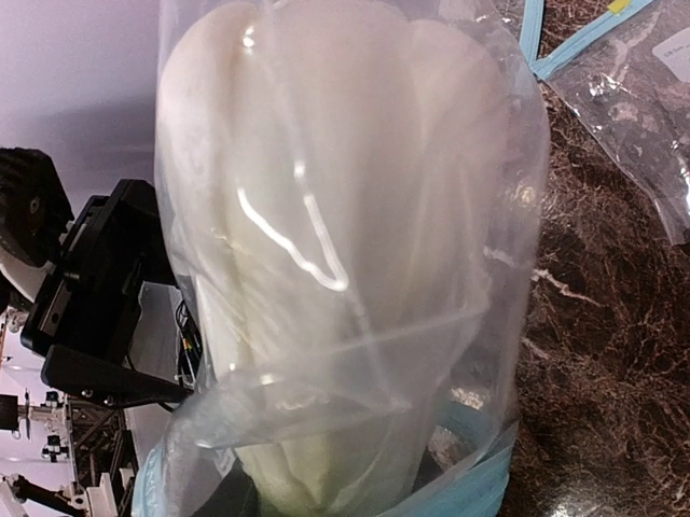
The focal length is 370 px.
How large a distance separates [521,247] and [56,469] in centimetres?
379.4

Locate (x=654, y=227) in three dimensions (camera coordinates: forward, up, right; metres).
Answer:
(0.123, 0.014, 0.145)

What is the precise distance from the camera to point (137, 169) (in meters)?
0.583

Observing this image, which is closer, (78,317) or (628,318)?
(628,318)

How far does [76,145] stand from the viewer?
19.87 inches

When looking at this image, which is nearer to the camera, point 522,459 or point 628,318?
point 522,459

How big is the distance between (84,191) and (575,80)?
2.398ft

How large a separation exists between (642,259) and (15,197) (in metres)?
0.267

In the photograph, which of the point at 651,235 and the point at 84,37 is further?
the point at 84,37

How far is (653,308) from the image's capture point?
4.69 inches

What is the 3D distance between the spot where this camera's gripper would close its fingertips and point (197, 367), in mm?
385

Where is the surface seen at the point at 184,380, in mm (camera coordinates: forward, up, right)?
(448, -163, -201)

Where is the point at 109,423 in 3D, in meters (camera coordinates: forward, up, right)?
(2.756, -1.530, -2.095)

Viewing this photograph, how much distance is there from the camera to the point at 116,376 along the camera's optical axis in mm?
149

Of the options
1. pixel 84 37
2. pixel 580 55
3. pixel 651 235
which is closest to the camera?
pixel 651 235

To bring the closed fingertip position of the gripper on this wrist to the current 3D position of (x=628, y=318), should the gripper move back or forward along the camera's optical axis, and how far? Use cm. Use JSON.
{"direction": "forward", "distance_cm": 3.4}

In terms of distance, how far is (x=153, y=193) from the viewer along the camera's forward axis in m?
0.197

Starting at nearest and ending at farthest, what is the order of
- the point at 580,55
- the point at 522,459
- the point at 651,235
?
the point at 522,459 < the point at 651,235 < the point at 580,55

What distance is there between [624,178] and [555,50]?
8.7 centimetres

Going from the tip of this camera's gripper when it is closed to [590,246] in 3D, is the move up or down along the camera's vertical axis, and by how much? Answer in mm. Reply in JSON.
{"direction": "up", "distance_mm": 58}

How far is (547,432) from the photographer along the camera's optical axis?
14.4 cm

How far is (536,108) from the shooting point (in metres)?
0.174

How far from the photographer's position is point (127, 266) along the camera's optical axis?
19.8cm

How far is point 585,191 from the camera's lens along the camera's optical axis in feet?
0.495

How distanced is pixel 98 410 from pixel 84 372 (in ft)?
12.001

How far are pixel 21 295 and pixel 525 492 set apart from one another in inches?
10.20

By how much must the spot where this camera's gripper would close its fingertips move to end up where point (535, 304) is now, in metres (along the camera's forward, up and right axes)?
(0.070, 0.030, 0.098)
